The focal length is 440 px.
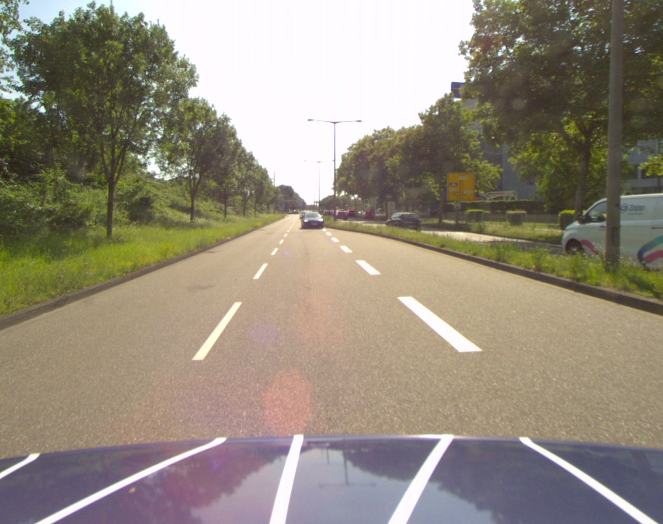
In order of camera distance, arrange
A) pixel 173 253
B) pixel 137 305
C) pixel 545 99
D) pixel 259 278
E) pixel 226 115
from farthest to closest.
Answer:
pixel 226 115 → pixel 545 99 → pixel 173 253 → pixel 259 278 → pixel 137 305

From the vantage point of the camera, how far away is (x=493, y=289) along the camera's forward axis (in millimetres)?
9246

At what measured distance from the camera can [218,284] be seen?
10557mm

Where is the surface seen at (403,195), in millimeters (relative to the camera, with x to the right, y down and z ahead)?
(11847, -11477, 75258)

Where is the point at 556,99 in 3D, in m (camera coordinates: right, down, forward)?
(10.45, -7.67, 20.85)

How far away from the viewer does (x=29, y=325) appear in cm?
662

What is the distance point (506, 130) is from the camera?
25.2 m

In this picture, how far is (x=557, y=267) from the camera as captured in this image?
10.7 meters

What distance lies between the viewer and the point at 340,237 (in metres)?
26.5

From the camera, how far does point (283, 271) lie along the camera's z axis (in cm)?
1272

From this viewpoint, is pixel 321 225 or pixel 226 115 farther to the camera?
pixel 321 225

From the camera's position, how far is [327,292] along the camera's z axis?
30.7ft

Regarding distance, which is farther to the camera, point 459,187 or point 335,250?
point 459,187

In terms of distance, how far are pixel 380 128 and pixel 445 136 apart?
34797mm

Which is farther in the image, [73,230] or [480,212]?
[480,212]

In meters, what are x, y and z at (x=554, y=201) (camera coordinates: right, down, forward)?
(25.80, -7.22, 53.22)

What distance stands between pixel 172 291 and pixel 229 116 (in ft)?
84.2

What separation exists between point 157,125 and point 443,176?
34.1 m

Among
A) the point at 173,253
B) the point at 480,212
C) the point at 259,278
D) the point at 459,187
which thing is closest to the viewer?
the point at 259,278

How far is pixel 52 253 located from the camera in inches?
481

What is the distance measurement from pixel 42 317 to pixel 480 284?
8428 mm

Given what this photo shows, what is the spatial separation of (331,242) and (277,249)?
3.71 m

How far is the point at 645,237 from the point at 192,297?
10.0 metres
